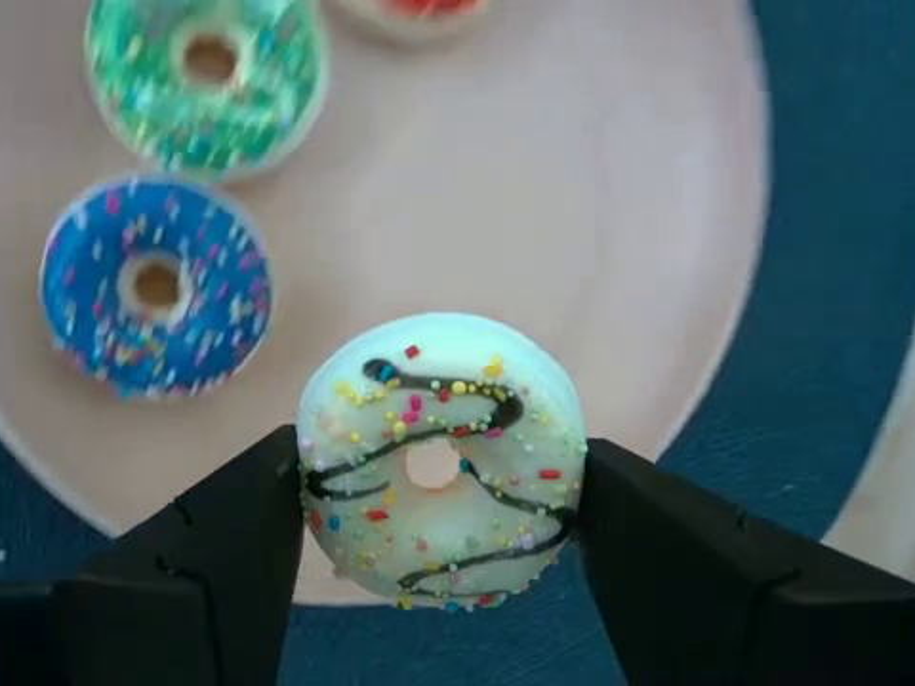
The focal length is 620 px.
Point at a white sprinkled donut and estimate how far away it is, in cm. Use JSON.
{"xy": [439, 378], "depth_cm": 8.4}
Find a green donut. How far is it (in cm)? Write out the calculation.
Pixel: (214, 124)
Endpoints: (94, 90), (325, 90)
Size in the image = 325 - 94 = 231 px
True size ≈ 4.5 cm
Distance from the camera = focal length · true size / size in the image = 620 · 4.5 / 231 = 12.1 cm
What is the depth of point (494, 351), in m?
0.09
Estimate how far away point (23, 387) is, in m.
0.13
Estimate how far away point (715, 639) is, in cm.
6.6
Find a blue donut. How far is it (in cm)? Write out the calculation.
Pixel: (162, 336)
Endpoints: (40, 287), (271, 287)
Size in the image = 271 - 40 = 231 px
True size ≈ 4.6 cm
Distance from the camera = focal length · true size / size in the image = 620 · 4.6 / 231 = 12.3 cm
